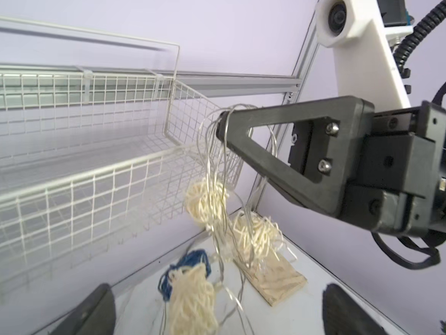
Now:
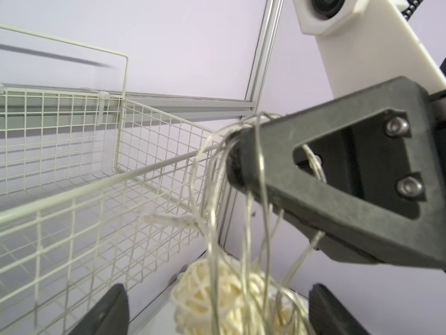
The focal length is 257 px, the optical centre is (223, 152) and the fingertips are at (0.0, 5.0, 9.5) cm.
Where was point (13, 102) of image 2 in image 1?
[98, 83]
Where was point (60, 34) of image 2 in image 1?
[130, 34]
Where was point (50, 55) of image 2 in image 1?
[123, 44]
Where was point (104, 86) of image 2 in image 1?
[161, 66]
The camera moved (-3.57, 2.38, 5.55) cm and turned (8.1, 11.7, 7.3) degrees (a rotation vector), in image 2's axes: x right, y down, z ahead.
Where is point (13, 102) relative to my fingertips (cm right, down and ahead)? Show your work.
Match in image 1: (98, 83)
Lens distortion: small, but non-square pixels can throw off triangulation
Estimated depth ≈ 19.0 cm
Right of the camera ≈ -15.5 cm
Down from the camera ≈ -3.4 cm
From the fingertips = (right, down, depth) - fingertips = (-15.5, -3.4, 19.0) - (0.0, 5.0, 9.5) = (-15.5, -8.4, 9.5) cm
Is that point where the fingertips would close? no
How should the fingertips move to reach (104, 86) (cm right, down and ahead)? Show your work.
Match in image 1: (161, 66)
Lens distortion: small, but non-square pixels can throw off triangulation
Estimated depth ≈ 28.4 cm
Right of the camera ≈ -13.1 cm
Down from the camera ≈ -6.7 cm
From the fingertips = (right, down, depth) - fingertips = (-13.1, -6.7, 28.4) - (0.0, 5.0, 9.5) = (-13.1, -11.7, 18.9) cm
Is that point where the fingertips would close? no
